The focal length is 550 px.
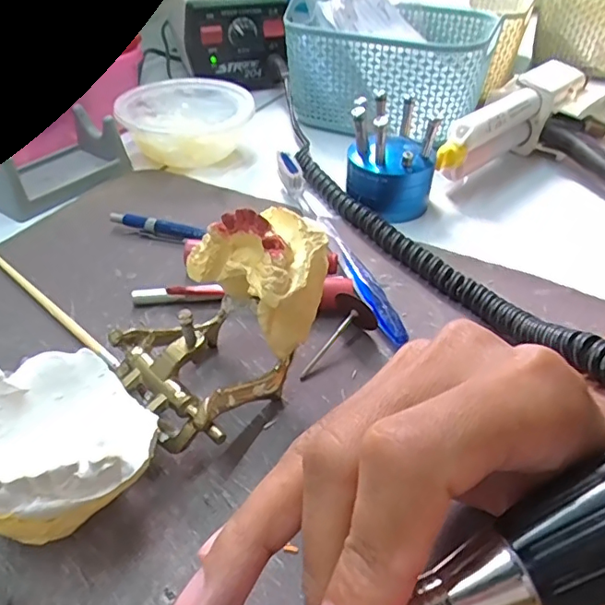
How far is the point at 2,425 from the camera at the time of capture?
7.66 inches

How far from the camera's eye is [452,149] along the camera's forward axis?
1.209 feet

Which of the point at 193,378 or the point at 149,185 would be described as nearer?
the point at 193,378

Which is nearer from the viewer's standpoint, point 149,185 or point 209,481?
point 209,481

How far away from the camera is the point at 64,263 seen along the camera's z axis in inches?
12.80

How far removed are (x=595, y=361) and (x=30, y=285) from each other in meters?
0.280

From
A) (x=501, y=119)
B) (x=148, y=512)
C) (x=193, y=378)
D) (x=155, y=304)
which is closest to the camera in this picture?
(x=148, y=512)

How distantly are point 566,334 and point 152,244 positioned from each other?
0.784 feet

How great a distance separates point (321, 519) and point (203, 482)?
10.7cm

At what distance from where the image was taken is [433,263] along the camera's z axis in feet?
1.018

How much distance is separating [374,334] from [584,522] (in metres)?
0.171

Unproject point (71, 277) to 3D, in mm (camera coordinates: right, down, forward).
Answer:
(-133, -15, 316)

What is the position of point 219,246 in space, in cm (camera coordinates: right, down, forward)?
(-3.5, -2.3, 23.1)

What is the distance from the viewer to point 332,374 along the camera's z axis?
260 millimetres

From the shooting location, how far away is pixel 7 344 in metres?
0.274

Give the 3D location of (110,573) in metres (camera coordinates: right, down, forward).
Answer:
(-0.067, 0.094, 0.189)

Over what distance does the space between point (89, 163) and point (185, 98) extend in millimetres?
91

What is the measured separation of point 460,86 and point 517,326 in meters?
0.229

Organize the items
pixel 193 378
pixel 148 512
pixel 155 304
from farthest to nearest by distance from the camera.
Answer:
1. pixel 155 304
2. pixel 193 378
3. pixel 148 512

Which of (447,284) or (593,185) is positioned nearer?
(447,284)

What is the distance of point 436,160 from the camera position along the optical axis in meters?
0.366

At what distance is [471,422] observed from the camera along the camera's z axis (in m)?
0.112

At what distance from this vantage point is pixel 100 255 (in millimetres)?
333
